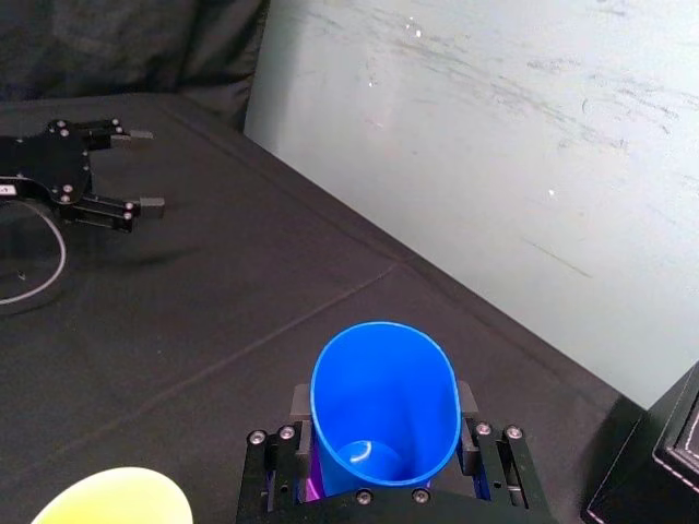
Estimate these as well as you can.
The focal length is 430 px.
<question>What's the range from the camera to the spot at (119,225)? Give it in m.</question>
<answer>I'd estimate 0.336 m.</answer>
<question>The spot at (518,170) further away than the spot at (323,147)?</question>
<answer>no</answer>
<question>Can you measure the spot at (352,49) to the spot at (119,225)? Give it in m.</question>
<answer>That's roughly 0.660 m.</answer>
<question>Depth of the spot at (393,297) from the viewer? Give it in m.</question>
<answer>I'd estimate 0.451 m.</answer>
